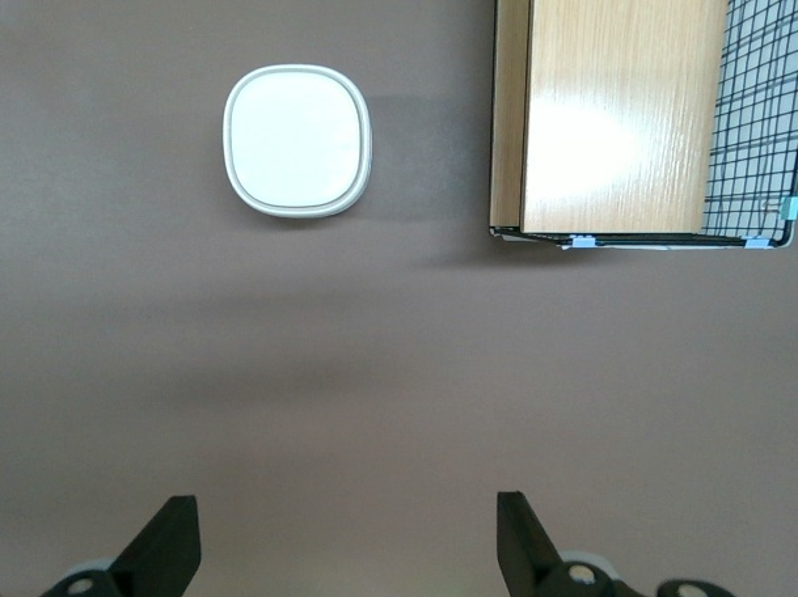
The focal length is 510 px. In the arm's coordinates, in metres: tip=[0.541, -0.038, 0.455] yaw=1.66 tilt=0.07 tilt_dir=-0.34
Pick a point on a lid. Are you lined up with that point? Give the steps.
Lid: pixel (298, 138)
Where the gripper would land: (388, 287)
Gap right in the picture ~ -0.076 m
Gap up in the picture ~ 0.154 m
Picture right, in the arm's axes = (cos(yaw), sin(yaw)) = (cos(1.66), sin(1.66)) = (-0.089, 0.996)
Picture up, in the arm's axes = (-sin(yaw), cos(yaw)) = (-0.996, -0.089)
Move = gap right * picture right + gap up * picture up = -0.076 * (-0.089, 0.996) + 0.154 * (-0.996, -0.089) = (-0.147, -0.089) m
Goal = tip + move = (0.541, -0.038) + (-0.147, -0.089) = (0.394, -0.127) m
Distance to move = sqrt((-0.147)**2 + (-0.089)**2) = 0.172 m
Lined up (within 0.02 m)? 0.172 >= 0.02, so no
